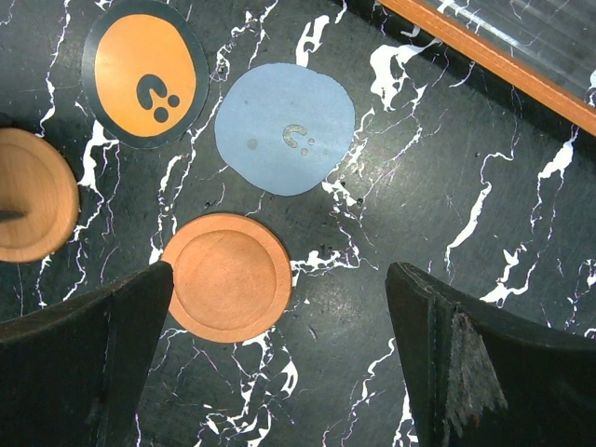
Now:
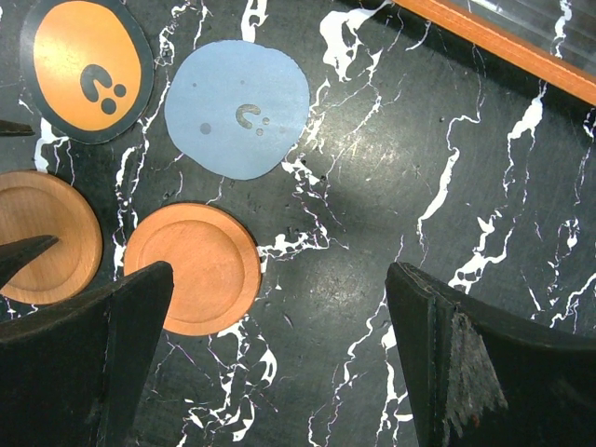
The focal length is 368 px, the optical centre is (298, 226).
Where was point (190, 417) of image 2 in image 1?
[207, 422]
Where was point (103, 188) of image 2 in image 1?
[147, 192]
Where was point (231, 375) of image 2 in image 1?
[252, 384]
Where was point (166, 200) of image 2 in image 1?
[206, 209]
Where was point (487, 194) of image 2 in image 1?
[514, 228]
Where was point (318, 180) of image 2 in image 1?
[355, 201]
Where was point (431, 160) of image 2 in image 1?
[464, 192]
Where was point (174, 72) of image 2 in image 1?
[228, 88]
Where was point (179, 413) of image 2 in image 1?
[196, 418]
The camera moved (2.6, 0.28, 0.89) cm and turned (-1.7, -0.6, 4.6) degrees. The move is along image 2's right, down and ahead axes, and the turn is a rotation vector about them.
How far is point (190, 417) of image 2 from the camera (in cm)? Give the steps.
In image 1: (207, 422)
Lens distortion: small
With the camera's turn undone = (207, 422) rotated by (1.7, 0.6, -4.6) degrees = (228, 414)
Shift in x = 228 - 190 = 38 px
Pixels from centre = 228 - 298 = -70 px
Depth = (focal length * move right - pixels from centre * move ahead) / shift = (368 * 2.6 - (-70) * 0.89) / 38 = (956.8 - (-62.3)) / 38 = 1019.1 / 38 = 26.8 cm
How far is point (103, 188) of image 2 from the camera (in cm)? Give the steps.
In image 1: (147, 192)
Lens distortion: small
With the camera's turn undone = (147, 192) rotated by (1.7, 0.6, -4.6) degrees = (148, 193)
Shift in x = 148 - 103 = 45 px
Pixels from centre = 148 - 298 = -150 px
Depth = (focal length * move right - pixels from centre * move ahead) / shift = (368 * 2.6 - (-150) * 0.89) / 45 = (956.8 - (-133.5)) / 45 = 1090.3 / 45 = 24.2 cm
